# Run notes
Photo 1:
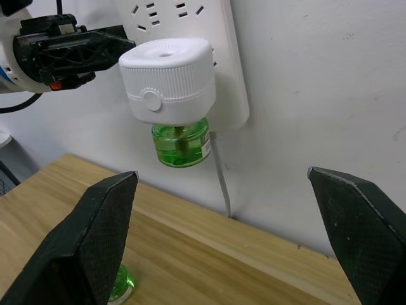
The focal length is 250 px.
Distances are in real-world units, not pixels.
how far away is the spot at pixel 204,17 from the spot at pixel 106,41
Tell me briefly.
~7.8 centimeters
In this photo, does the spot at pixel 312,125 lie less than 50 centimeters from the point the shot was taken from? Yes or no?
yes
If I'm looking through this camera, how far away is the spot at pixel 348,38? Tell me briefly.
Looks like 17.9 centimeters.
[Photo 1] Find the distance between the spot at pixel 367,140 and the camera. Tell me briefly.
21.4 centimeters.
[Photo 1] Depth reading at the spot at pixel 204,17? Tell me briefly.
Roughly 18.8 centimeters.
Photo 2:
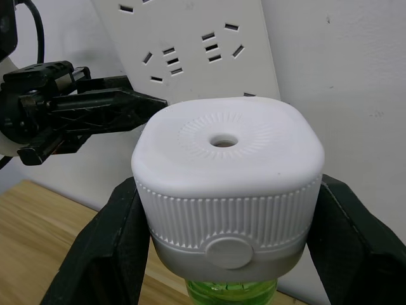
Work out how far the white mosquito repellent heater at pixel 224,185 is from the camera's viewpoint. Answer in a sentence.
The camera is 6.0 centimeters from the white mosquito repellent heater at pixel 224,185.
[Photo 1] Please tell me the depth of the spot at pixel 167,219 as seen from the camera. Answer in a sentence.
That's 36.9 centimeters.
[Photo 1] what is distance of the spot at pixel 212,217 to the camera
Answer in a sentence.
The camera is 35.5 centimeters from the spot at pixel 212,217.
